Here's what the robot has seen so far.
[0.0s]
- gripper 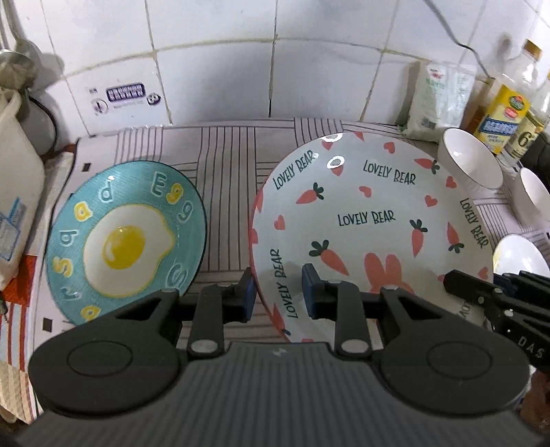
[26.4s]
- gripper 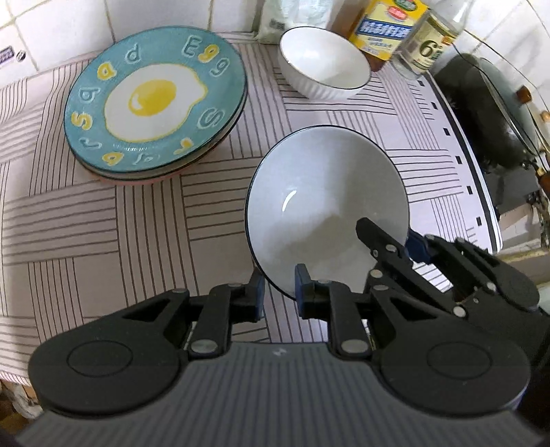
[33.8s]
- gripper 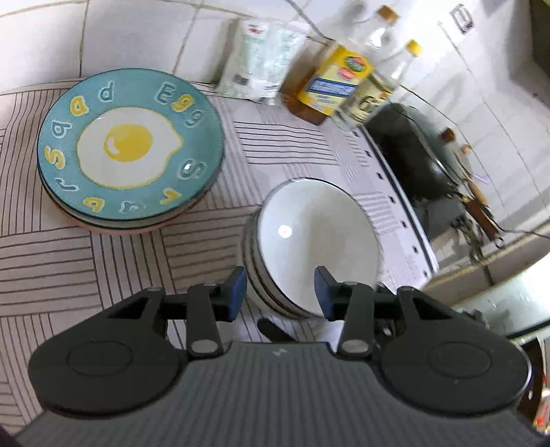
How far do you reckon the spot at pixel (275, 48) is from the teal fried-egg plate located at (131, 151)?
roughly 24.5 centimetres
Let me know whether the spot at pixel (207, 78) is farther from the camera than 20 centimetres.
yes
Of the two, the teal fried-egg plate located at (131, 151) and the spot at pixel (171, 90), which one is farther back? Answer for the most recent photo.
The spot at pixel (171, 90).
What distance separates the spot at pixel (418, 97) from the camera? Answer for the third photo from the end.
About 31.5 centimetres from the camera.
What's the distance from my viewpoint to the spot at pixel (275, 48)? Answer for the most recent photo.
Its depth is about 31.6 centimetres.
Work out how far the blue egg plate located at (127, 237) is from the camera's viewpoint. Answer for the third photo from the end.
I'd say 24.2 centimetres.
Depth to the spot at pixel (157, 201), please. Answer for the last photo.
20.9 centimetres.
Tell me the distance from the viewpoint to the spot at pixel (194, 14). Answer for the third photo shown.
Depth: 25.0 centimetres.
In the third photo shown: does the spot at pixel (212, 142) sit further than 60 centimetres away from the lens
no
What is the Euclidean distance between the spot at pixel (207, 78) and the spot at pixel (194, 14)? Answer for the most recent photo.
About 12.4 centimetres.
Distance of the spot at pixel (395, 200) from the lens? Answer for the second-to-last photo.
Somewhere near 17.8 centimetres.
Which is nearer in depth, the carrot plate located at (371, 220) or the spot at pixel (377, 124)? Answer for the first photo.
The carrot plate located at (371, 220), by the look of it.
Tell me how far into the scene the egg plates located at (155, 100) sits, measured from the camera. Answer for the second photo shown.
I'd say 23.2 centimetres.
